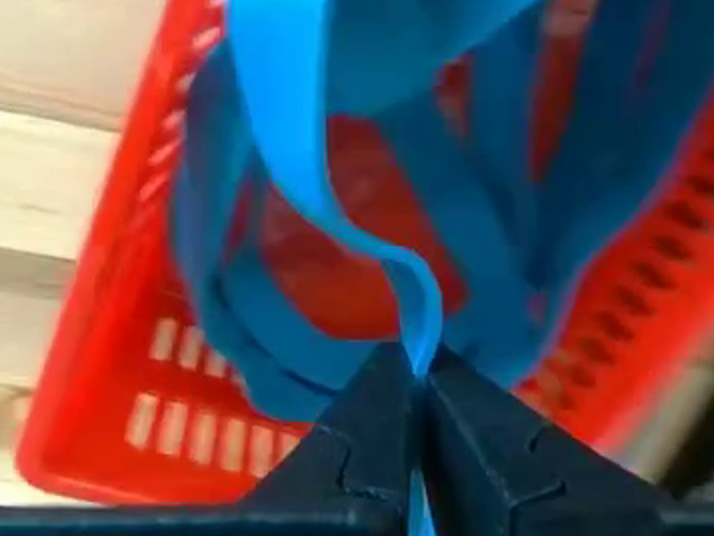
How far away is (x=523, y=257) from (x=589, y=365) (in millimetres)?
29

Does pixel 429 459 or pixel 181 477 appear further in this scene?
pixel 181 477

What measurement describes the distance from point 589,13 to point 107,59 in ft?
0.35

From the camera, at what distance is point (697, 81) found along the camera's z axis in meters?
0.12

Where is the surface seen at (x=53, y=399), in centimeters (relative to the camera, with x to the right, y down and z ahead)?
(-5.5, 2.4, 11.7)

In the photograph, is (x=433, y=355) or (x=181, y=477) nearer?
(x=433, y=355)

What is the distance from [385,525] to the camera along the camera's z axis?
35 mm

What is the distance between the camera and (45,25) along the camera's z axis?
0.14 m

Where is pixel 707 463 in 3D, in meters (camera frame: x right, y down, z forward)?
(0.118, 0.066, 0.217)

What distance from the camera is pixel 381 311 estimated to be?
0.553 ft

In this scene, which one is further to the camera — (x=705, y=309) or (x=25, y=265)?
(x=25, y=265)

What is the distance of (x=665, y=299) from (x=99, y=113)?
0.13m

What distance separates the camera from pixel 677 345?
0.425 feet

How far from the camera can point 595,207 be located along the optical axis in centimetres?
14.0

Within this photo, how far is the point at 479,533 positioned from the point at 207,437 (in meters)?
0.09

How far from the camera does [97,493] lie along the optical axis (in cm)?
12.4

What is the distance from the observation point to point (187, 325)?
15.8cm

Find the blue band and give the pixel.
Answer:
[409, 135]
